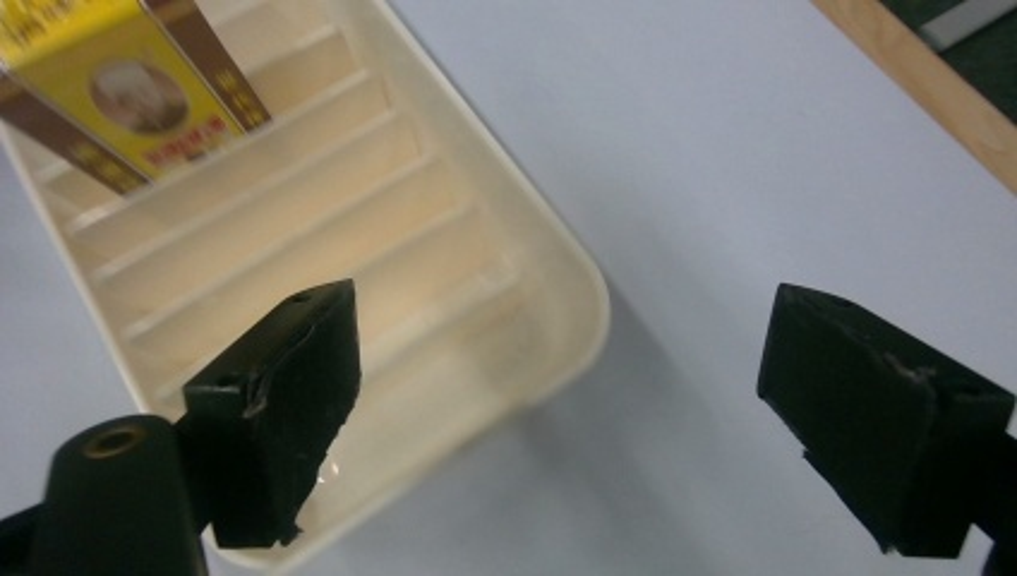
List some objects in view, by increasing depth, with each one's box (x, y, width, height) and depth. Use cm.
1. yellow box: [0, 0, 269, 192]; 15.2 cm
2. white plastic tray: [5, 0, 604, 569]; 23.7 cm

